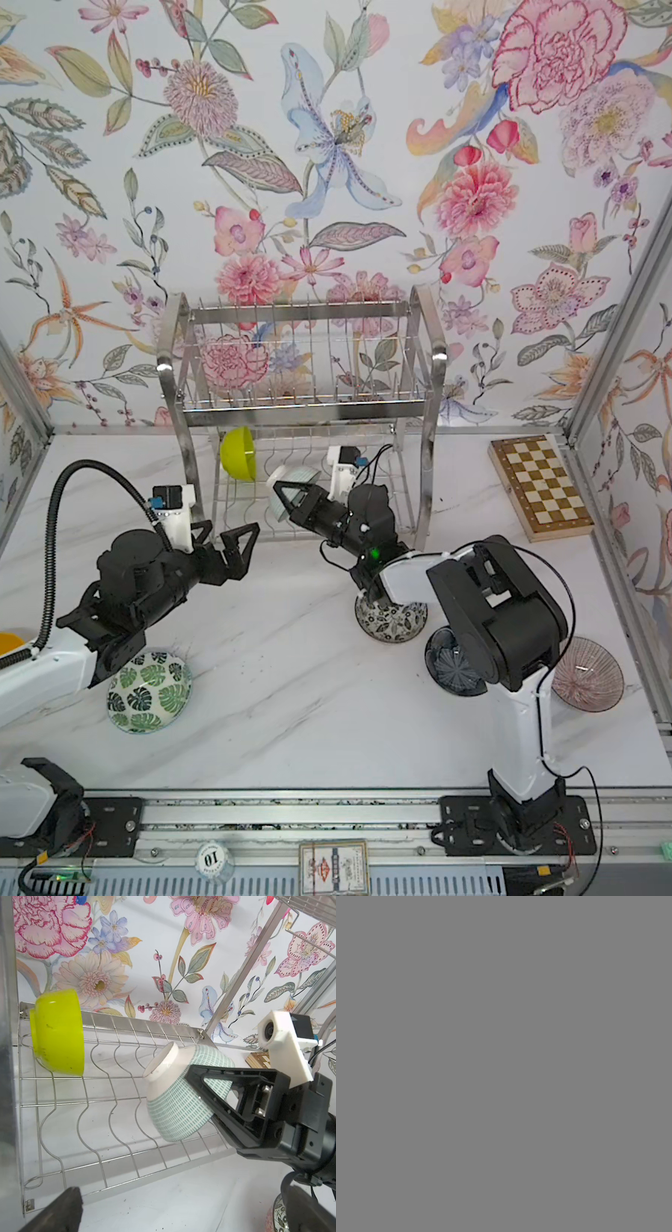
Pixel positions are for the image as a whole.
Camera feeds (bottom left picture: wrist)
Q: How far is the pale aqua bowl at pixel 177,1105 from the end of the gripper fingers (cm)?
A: 10.5 centimeters.
